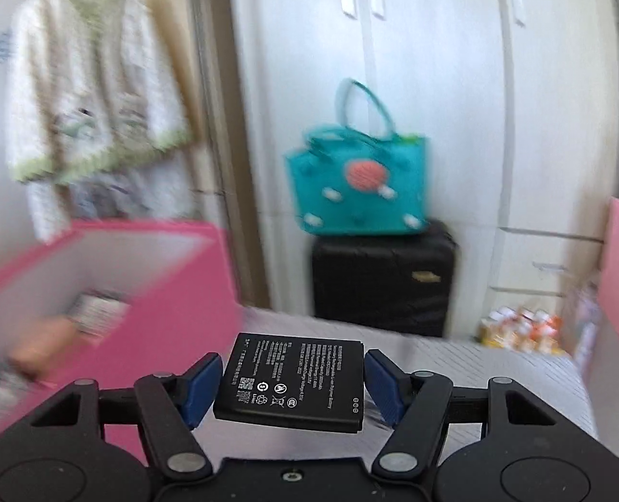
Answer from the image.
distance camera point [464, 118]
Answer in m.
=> 0.820 m
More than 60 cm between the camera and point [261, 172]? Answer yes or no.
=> yes
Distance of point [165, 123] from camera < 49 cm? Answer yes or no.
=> no
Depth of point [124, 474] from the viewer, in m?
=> 0.046 m
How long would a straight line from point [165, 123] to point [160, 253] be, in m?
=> 0.857 m
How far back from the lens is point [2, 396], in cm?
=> 20.8 cm
